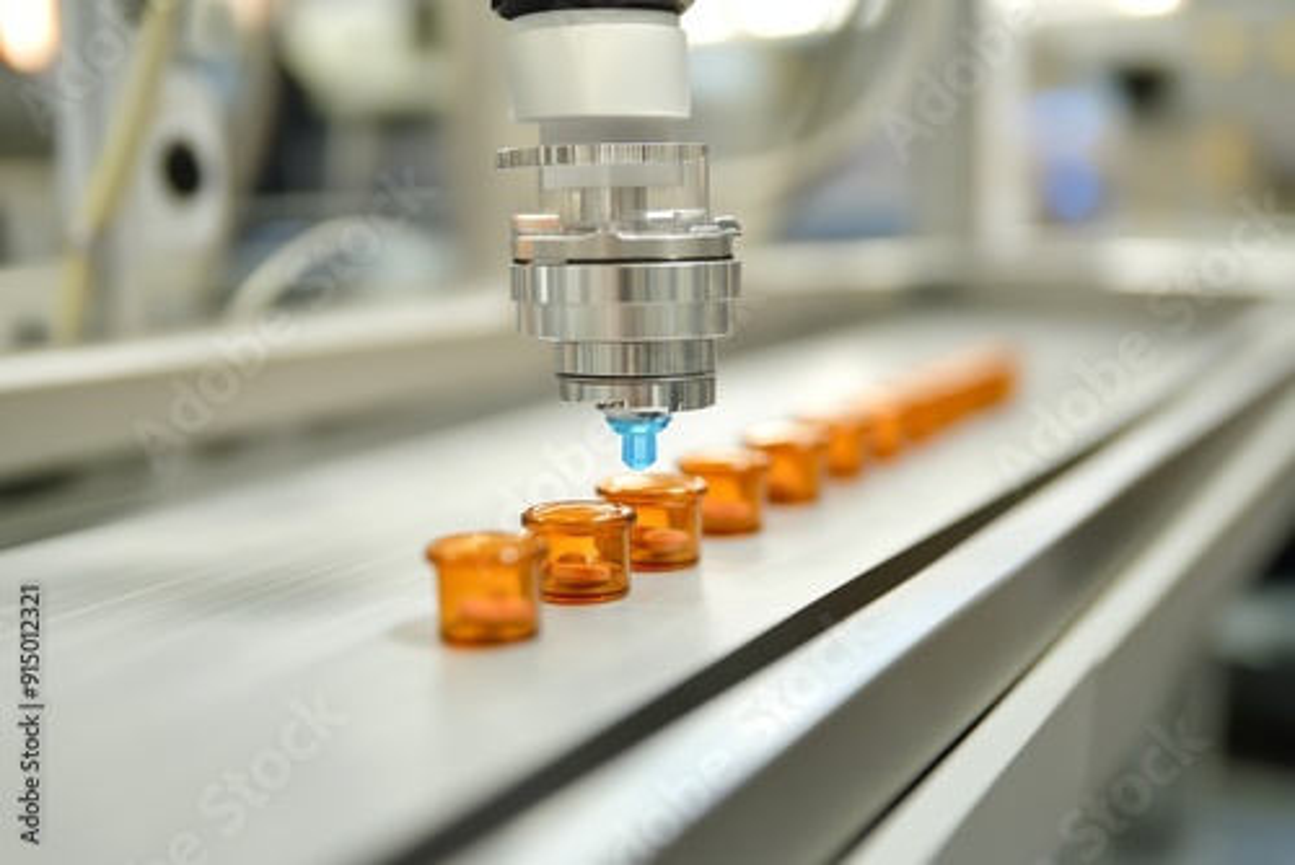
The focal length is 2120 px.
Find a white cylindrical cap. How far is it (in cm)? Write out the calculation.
Pixel: (599, 66)
Opposite edges: (508, 66), (687, 66)
Span in the image = 687 − 508 = 179 px
Real span ≈ 3.9 cm
Distance from the camera = focal length × real span ÷ span in the image = 2120 × 3.9 ÷ 179 = 46.2 cm
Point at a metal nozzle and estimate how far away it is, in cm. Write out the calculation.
Pixel: (628, 280)
Opposite edges: (599, 146), (653, 459)
Span in the image = √((653 − 599)² + (459 − 146)²) = 318 px
Real span ≈ 7.2 cm
Distance from the camera = focal length × real span ÷ span in the image = 2120 × 7.2 ÷ 318 = 48.0 cm
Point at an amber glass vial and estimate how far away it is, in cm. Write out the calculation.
Pixel: (584, 550)
Opposite edges: (563, 503), (604, 602)
Span in the image = √((604 − 563)² + (602 − 503)²) = 107 px
Real span ≈ 2.6 cm
Distance from the camera = focal length × real span ÷ span in the image = 2120 × 2.6 ÷ 107 = 51.5 cm
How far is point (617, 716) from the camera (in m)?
0.439
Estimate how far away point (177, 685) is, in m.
0.474
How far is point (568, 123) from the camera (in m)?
0.476
